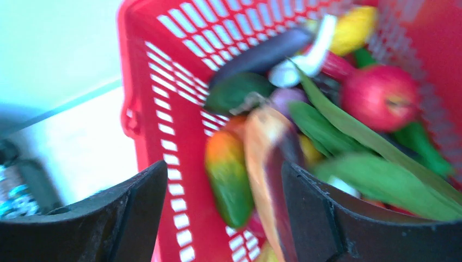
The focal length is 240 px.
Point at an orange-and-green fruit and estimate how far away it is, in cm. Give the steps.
Position in the image: (225, 158)
Opposite edges: (219, 130), (237, 227)
Apparent size = sqrt((237 - 219)^2 + (227 - 130)^2) = 99 px
Actual size: about 11.8 cm
Depth = focal length * actual size / apparent size = 240 * 11.8 / 99 = 28.6 cm
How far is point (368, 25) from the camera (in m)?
0.315
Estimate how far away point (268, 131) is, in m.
0.221
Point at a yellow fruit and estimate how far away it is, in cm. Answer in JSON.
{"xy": [313, 156], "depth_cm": 26.8}
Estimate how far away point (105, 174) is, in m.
0.538
